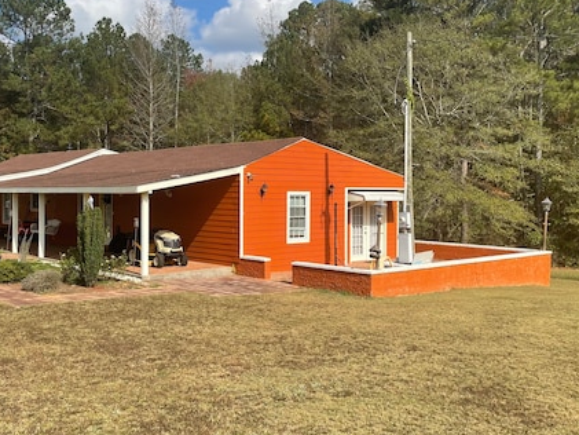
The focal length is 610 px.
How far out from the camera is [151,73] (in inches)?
1303

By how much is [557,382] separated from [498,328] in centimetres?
254

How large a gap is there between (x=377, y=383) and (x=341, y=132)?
74.5 ft

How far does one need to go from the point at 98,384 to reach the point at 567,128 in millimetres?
24667

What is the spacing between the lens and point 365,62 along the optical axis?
2539 cm

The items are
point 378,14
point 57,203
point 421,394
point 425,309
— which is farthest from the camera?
point 378,14

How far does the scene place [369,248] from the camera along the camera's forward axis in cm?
1726

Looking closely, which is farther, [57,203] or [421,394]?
[57,203]

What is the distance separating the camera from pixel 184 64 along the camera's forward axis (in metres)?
39.5

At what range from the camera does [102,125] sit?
3525 centimetres

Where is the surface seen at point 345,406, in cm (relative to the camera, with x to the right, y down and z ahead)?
(43, 148, 489)

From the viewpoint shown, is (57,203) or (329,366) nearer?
(329,366)

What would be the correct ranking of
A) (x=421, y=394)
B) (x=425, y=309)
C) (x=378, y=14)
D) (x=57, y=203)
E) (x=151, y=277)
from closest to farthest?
(x=421, y=394), (x=425, y=309), (x=151, y=277), (x=57, y=203), (x=378, y=14)

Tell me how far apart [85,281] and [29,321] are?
303cm

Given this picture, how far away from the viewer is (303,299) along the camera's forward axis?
1037 cm

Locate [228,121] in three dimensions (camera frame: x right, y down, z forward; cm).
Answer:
(-336, -528, 3352)

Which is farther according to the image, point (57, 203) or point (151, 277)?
point (57, 203)

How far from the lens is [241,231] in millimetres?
13596

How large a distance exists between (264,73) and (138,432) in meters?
32.0

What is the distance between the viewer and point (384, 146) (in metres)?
24.3

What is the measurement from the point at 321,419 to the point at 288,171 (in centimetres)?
1051

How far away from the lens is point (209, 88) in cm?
3505

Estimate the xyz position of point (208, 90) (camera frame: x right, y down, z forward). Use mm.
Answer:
(-4714, -7378, 35048)
